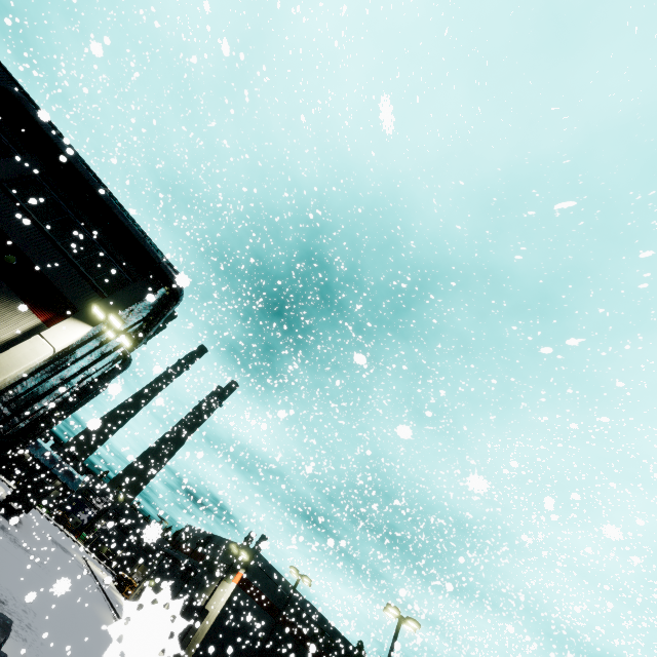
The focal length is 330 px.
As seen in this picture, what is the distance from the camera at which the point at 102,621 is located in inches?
1025

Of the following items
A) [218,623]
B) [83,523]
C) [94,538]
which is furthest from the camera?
[83,523]

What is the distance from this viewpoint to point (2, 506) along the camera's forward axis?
3709 centimetres

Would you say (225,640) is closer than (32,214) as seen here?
No

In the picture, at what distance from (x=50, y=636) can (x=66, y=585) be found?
22.4 meters

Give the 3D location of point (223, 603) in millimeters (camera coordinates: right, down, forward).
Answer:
(-10670, 27847, 33312)

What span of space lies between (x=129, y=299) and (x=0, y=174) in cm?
799

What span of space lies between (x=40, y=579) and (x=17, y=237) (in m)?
23.8

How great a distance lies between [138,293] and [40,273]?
13.7ft

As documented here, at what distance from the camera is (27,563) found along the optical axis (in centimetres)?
2422

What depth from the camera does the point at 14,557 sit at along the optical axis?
22.9 meters

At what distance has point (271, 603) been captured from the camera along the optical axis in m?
36.3

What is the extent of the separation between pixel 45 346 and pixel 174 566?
147ft

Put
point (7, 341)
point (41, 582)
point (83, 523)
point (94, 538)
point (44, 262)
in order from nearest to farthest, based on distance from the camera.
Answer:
point (7, 341), point (44, 262), point (41, 582), point (94, 538), point (83, 523)

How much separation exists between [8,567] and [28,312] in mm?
17110

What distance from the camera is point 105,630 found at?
24344 millimetres

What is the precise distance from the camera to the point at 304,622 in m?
38.0

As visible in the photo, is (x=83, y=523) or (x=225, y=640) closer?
(x=225, y=640)

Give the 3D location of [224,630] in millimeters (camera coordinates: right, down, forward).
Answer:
(-10368, 30083, 32688)

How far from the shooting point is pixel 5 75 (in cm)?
1748

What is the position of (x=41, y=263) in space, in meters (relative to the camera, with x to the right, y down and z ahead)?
(-14.07, -3.20, 16.11)

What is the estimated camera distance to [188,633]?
33.6m

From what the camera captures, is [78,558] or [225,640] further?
[78,558]
